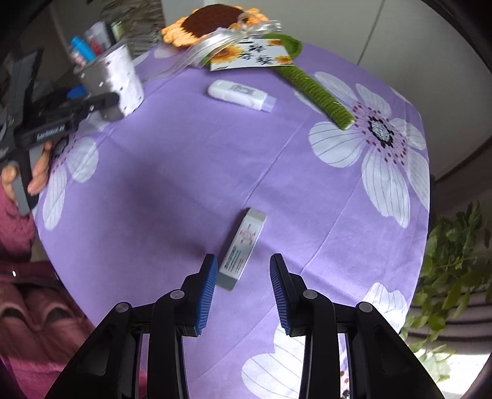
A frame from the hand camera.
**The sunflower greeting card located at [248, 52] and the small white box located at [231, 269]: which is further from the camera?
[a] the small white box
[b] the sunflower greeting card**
b

